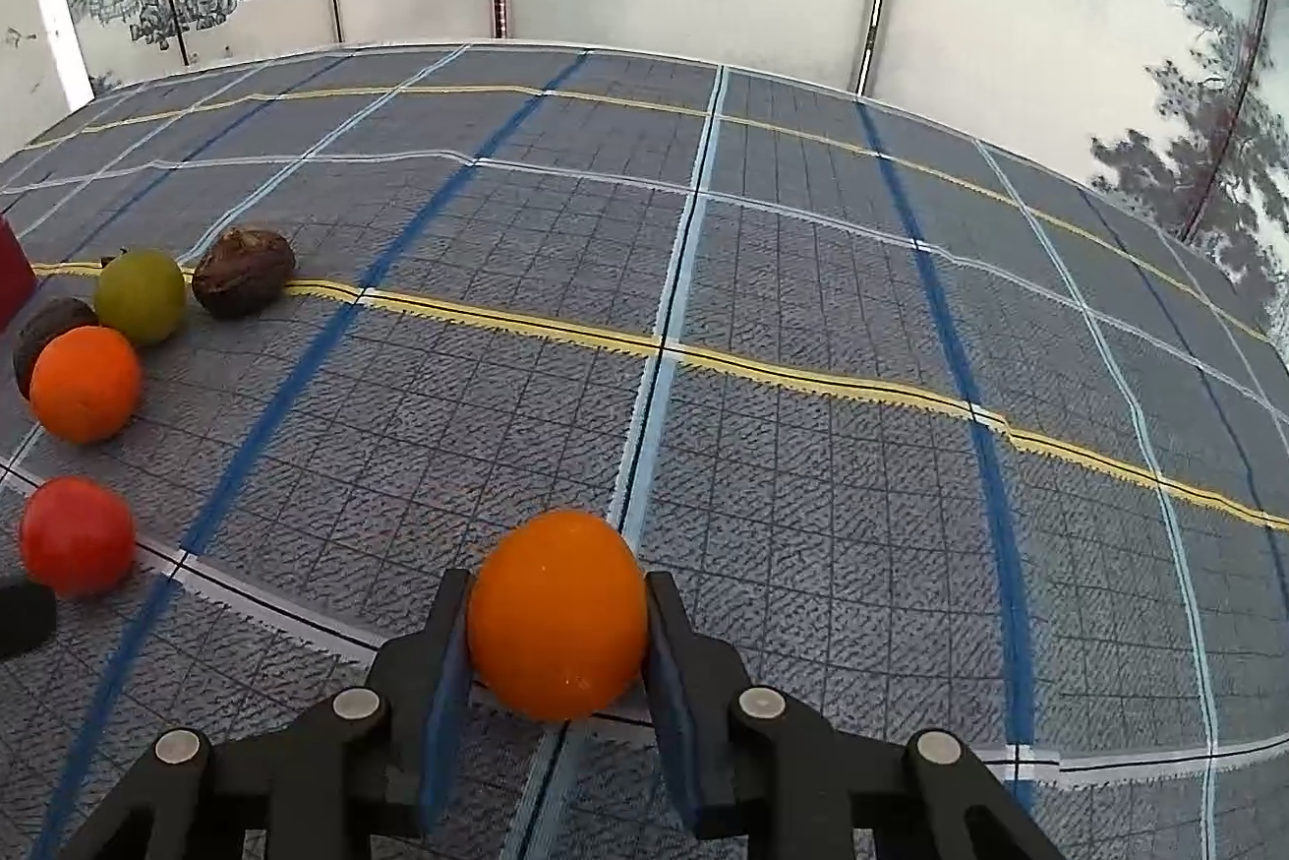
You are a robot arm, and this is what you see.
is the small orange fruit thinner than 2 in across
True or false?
true
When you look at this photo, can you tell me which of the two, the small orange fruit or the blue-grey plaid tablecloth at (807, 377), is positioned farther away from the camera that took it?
the blue-grey plaid tablecloth
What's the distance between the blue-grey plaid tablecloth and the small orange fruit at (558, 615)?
about 4.6 in
